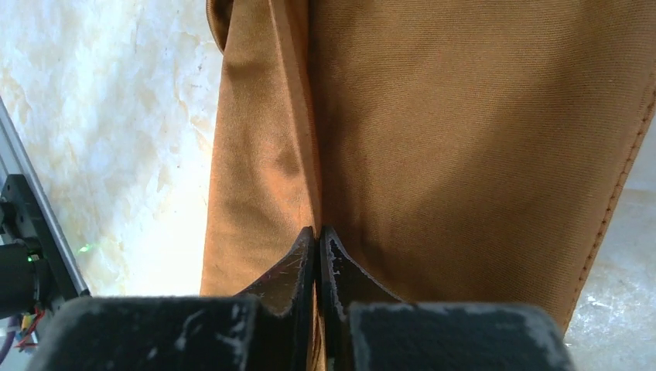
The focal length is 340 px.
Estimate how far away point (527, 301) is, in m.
0.112
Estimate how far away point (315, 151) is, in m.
0.145
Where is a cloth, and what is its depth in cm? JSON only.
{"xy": [433, 123], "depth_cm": 12.2}
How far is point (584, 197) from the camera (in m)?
0.102
